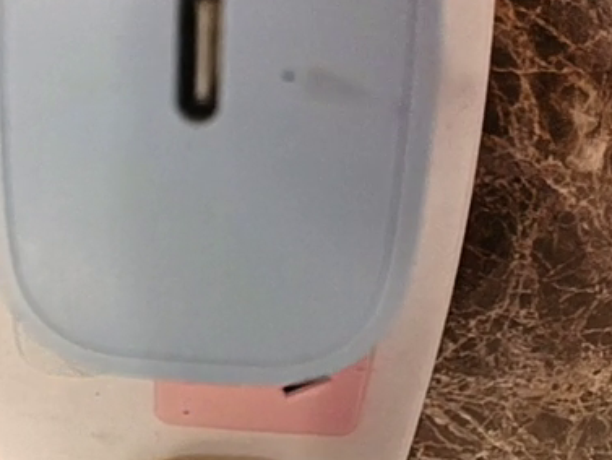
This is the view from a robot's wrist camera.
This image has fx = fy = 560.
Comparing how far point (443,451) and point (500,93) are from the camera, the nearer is point (500,93).
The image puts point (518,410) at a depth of 13 cm.
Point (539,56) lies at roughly 10 cm from the camera.
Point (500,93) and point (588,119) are 2 cm apart.
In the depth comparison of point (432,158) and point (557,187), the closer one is point (432,158).
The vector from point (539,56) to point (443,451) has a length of 9 cm.
